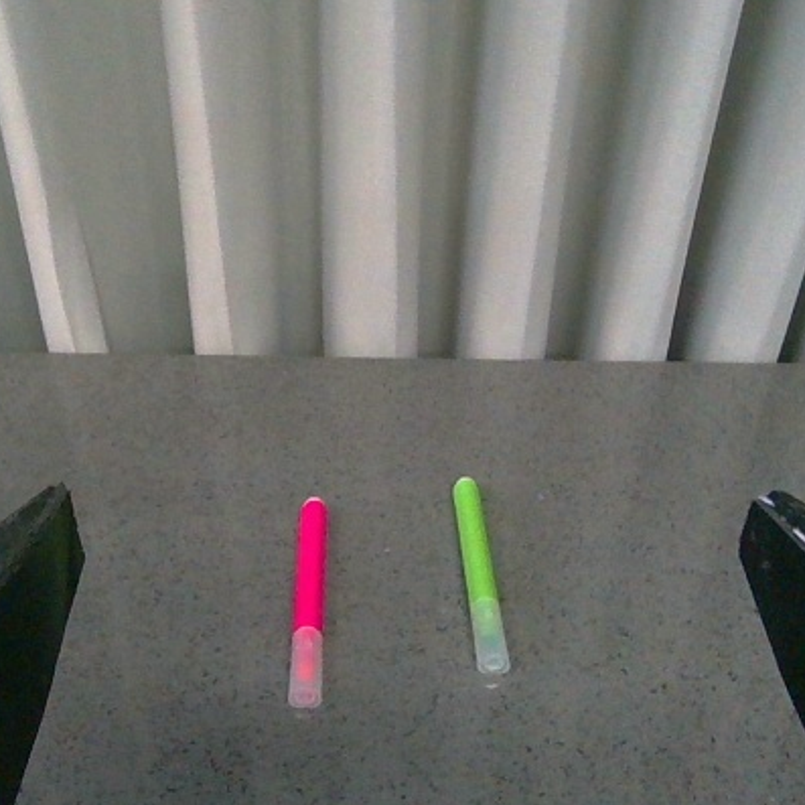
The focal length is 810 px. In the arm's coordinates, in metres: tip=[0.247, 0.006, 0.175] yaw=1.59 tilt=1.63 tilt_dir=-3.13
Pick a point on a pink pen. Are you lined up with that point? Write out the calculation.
Pink pen: at (311, 556)
Going straight down, the gripper lands: below the picture
Offset right in the picture ≈ -0.027 m
Offset up in the picture ≈ 0.264 m
Picture right, in the arm's axes = (cos(yaw), sin(yaw)) = (cos(1.59), sin(1.59)) = (-0.019, 1.000)
Picture up, in the arm's axes = (-sin(yaw), cos(yaw)) = (-1.000, -0.019)
Move = offset right × picture right + offset up × picture up = -0.027 × (-0.019, 1.000) + 0.264 × (-1.000, -0.019) = (-0.263, -0.032) m
Goal = tip + move = (0.247, 0.006) + (-0.263, -0.032) = (-0.016, -0.026) m
Distance to move = √((-0.263)² + (-0.032)²) = 0.265 m
Lined up (within 0.02 m)? 0.265 ≥ 0.02, so no
